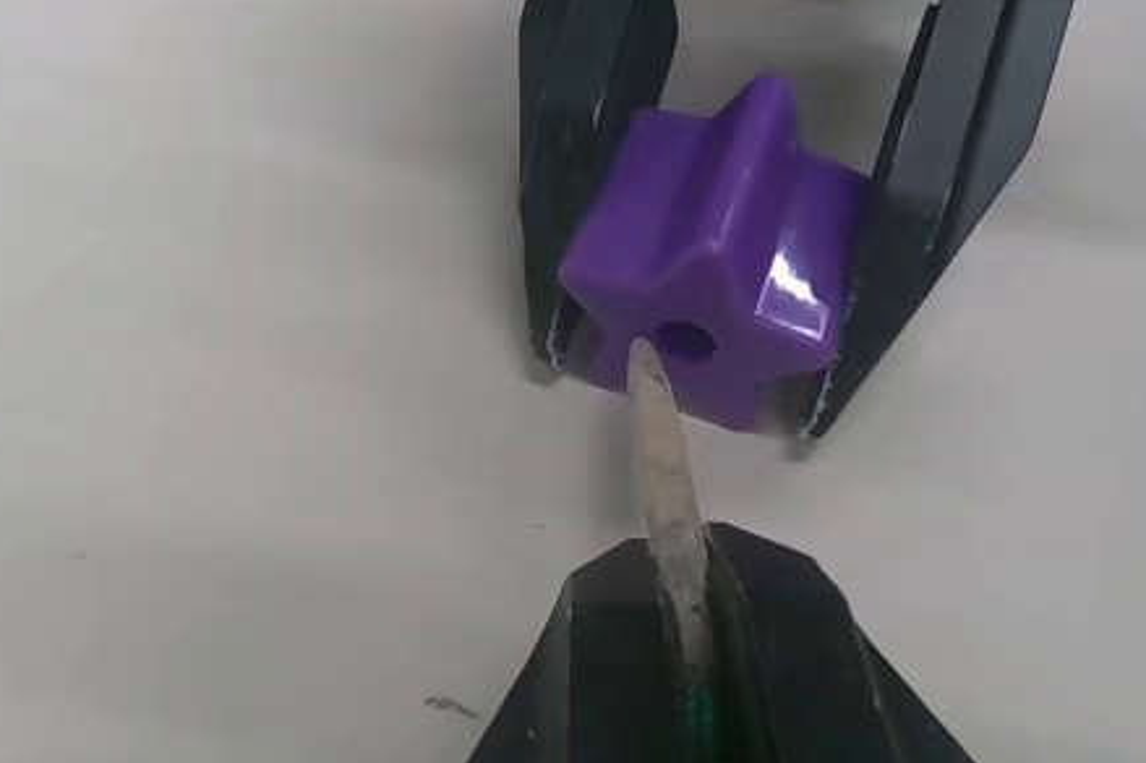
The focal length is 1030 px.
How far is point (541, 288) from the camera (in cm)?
13.3
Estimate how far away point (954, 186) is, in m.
0.113
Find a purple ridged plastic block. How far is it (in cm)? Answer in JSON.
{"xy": [711, 286], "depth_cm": 11.6}
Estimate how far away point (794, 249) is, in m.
0.120
